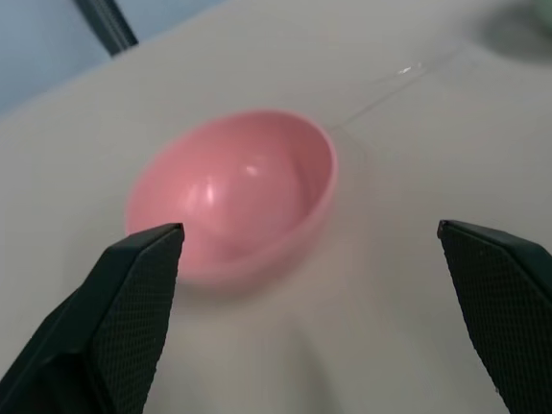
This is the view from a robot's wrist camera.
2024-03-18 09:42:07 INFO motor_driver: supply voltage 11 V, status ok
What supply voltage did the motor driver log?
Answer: The motor driver logged a supply voltage of 11 V.
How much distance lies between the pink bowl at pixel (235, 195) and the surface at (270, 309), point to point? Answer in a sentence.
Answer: Between the pink bowl at pixel (235, 195) and the surface at (270, 309), the distance is 9.2 centimeters.
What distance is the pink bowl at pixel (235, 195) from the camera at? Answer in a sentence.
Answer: Looking through the camera, the pink bowl at pixel (235, 195) is about 28.0 centimeters away.
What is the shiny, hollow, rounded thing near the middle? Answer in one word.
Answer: Bowl
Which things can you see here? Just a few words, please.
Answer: Pink bowl, pale tabletop, dark gripper fingers, partial greenish object
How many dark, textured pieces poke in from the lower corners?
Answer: There are two of them, one on each side.
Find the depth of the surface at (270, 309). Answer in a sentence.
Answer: The distance from the camera to the surface at (270, 309) comes out to 22.5 centimeters.
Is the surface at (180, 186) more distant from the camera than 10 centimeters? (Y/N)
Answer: Y.
